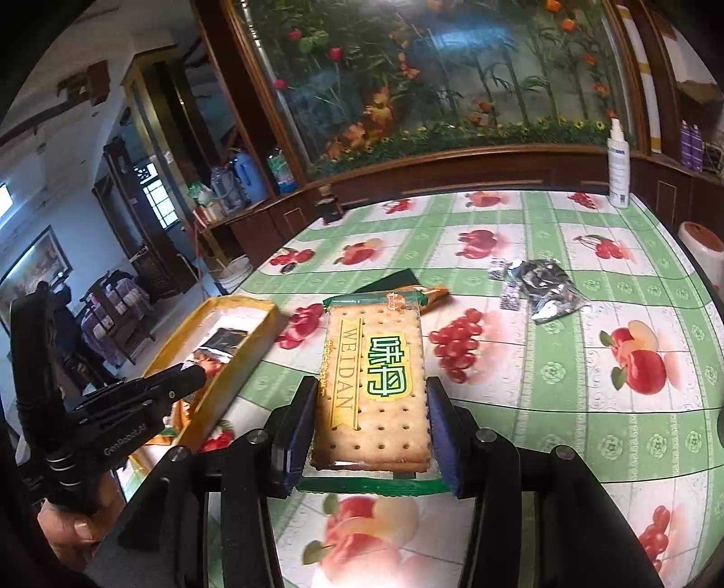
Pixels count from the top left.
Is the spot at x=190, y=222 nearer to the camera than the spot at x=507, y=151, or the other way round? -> spot at x=507, y=151
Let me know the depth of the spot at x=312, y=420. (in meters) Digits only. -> 0.099
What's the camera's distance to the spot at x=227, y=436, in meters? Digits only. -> 0.256
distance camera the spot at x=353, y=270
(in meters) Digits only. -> 0.440
